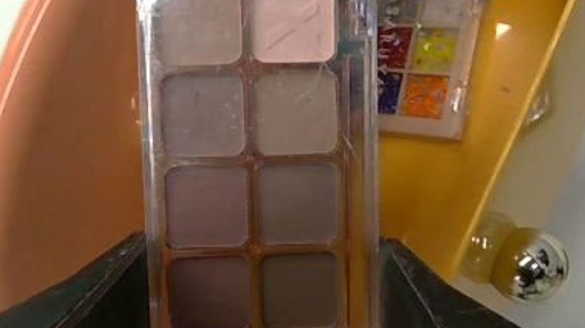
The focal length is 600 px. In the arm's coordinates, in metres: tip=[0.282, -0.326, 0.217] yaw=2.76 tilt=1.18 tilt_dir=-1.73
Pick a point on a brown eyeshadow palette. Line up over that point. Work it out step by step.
Brown eyeshadow palette: pixel (258, 49)
Where the gripper would land: (267, 248)
Error right in the picture ≈ 0.011 m
Error up in the picture ≈ 0.041 m
Picture right, in the arm's axes = (cos(yaw), sin(yaw)) = (cos(2.76), sin(2.76)) = (-0.928, 0.372)
Picture up, in the arm's axes = (-sin(yaw), cos(yaw)) = (-0.372, -0.928)
Move = error right × picture right + error up × picture up = 0.011 × (-0.928, 0.372) + 0.041 × (-0.372, -0.928) = (-0.025, -0.034) m
Goal = tip + move = (0.282, -0.326) + (-0.025, -0.034) = (0.257, -0.360) m
Length of the move = √((-0.025)² + (-0.034)²) = 0.042 m
Already lined up (within 0.02 m)? 0.042 ≥ 0.02, so no
